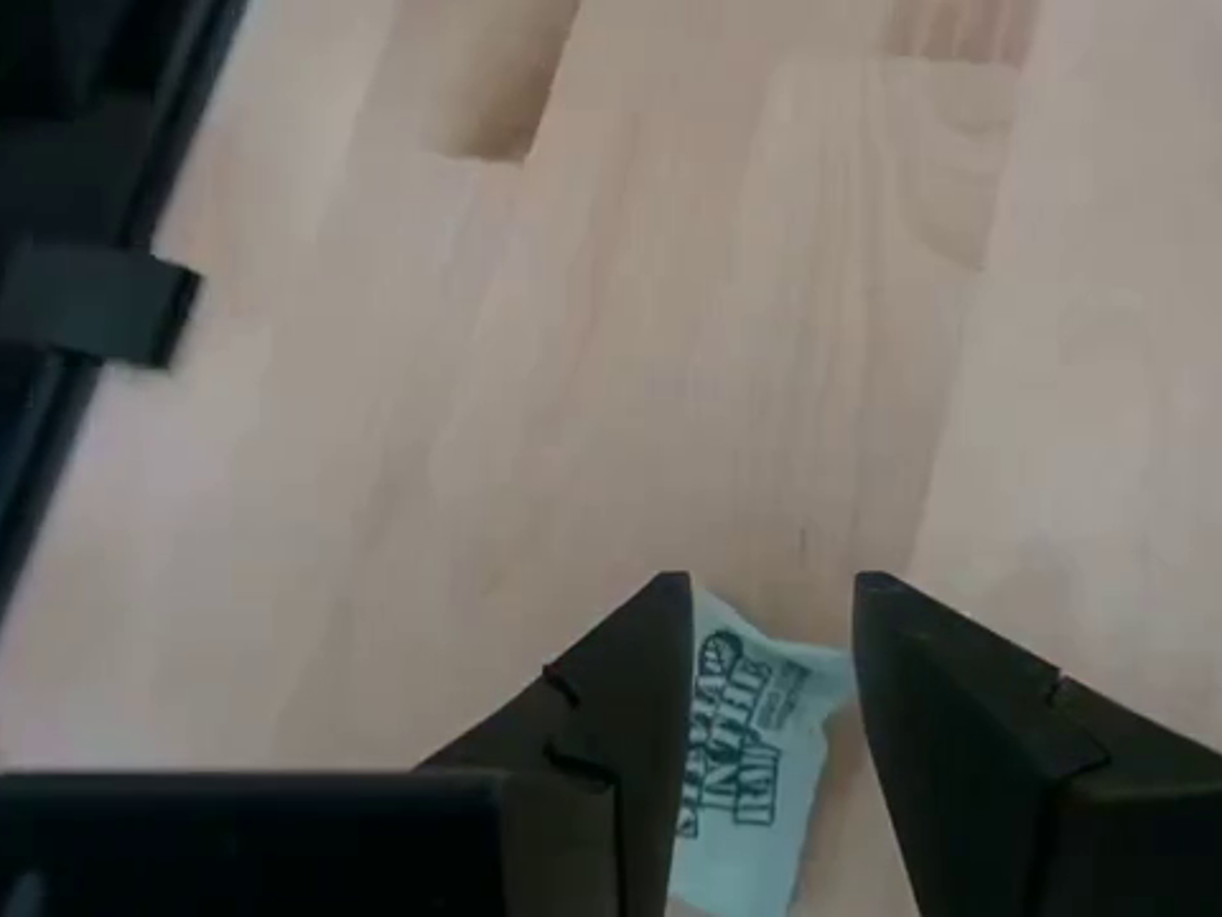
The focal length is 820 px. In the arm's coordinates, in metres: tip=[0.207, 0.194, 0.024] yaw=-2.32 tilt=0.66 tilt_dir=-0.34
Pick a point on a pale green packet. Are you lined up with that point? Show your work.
Pale green packet: at (772, 686)
Spot straight below the gripper: (809, 615)
Gap right in the picture ≈ -0.006 m
Gap up in the picture ≈ -0.011 m
Picture right, in the arm's axes = (cos(yaw), sin(yaw)) = (cos(-2.32), sin(-2.32)) = (-0.681, -0.732)
Picture up, in the arm's axes = (-sin(yaw), cos(yaw)) = (0.732, -0.681)
Move = gap right × picture right + gap up × picture up = -0.006 × (-0.681, -0.732) + (-0.011) × (0.732, -0.681) = (-0.004, 0.012) m
Target = tip + move = (0.207, 0.194) + (-0.004, 0.012) = (0.203, 0.206) m
Length of the move = √((-0.004)² + 0.012²) = 0.013 m
Lined up (within 0.02 m)? 0.013 < 0.02, so yes
